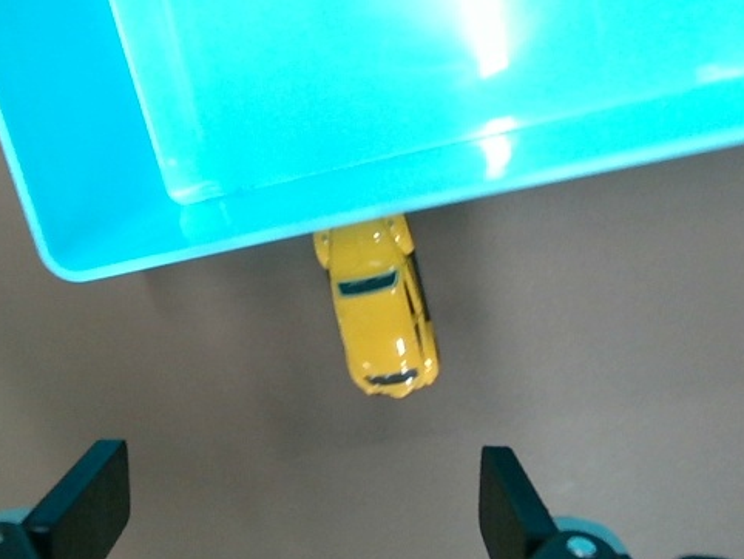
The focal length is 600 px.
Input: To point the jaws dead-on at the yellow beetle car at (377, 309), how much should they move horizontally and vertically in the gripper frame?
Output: The in-plane displacement from the gripper axis to the yellow beetle car at (377, 309) amounts to 2.7 centimeters right and 2.4 centimeters up.
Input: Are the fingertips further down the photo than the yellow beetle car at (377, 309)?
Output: Yes.
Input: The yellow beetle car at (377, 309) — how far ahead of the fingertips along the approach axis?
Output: 12.4 centimeters from the fingertips.
